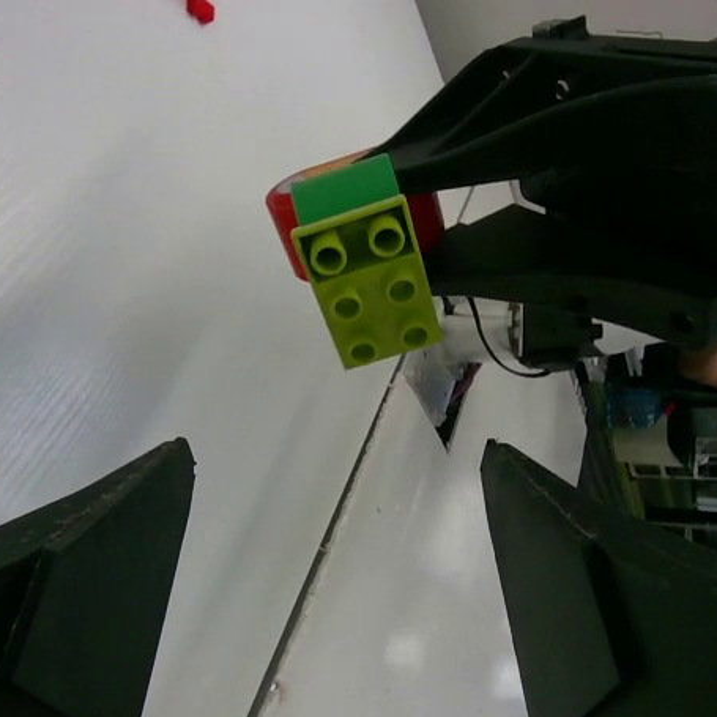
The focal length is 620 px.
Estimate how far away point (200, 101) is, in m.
0.379
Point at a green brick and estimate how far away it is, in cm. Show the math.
Location: (367, 182)
Endpoints: (295, 206), (394, 173)
Apparent size = √((394 - 295)² + (206 - 173)²) = 104 px
Actual size ≈ 3.1 cm
Depth = focal length × actual size / apparent size = 620 × 3.1 / 104 = 18.5 cm
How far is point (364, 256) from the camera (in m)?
0.173
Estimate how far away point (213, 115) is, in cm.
38.8
